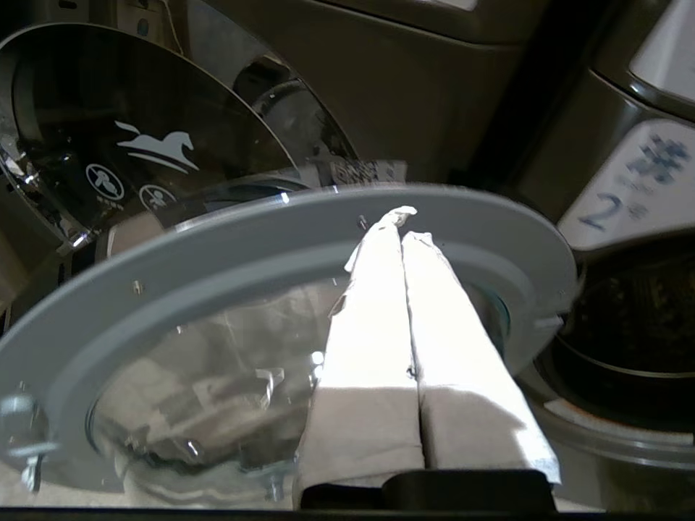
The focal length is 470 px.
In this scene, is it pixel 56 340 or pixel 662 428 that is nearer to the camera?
pixel 56 340

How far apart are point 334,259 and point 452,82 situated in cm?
20.6

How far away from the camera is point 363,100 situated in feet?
1.34

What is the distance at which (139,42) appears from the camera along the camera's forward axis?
41.7 cm

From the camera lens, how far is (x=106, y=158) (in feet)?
1.79

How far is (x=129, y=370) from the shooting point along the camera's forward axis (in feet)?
1.02

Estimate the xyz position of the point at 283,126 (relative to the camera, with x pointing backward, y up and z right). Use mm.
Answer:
(-446, 126, -61)

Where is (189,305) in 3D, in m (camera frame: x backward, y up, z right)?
(-0.271, -0.025, -0.091)

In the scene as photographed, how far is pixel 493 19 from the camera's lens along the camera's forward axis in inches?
13.50

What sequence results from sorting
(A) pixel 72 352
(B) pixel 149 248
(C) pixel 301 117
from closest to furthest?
(B) pixel 149 248
(A) pixel 72 352
(C) pixel 301 117

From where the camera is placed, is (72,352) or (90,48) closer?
(72,352)

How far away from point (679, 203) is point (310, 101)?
33.9 cm

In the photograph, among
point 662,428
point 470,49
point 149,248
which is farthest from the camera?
point 662,428

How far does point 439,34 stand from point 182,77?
23.5 centimetres

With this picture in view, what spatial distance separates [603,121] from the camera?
0.39 m

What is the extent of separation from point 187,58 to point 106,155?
0.19m

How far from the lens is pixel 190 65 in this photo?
1.387 feet

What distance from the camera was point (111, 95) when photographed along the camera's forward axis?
0.47 m

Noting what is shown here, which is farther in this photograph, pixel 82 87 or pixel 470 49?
pixel 82 87

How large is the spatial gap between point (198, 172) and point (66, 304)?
0.30 meters

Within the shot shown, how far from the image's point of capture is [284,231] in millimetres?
249

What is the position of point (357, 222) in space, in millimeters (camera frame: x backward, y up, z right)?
(-254, 21, 5)

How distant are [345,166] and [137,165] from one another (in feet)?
0.83
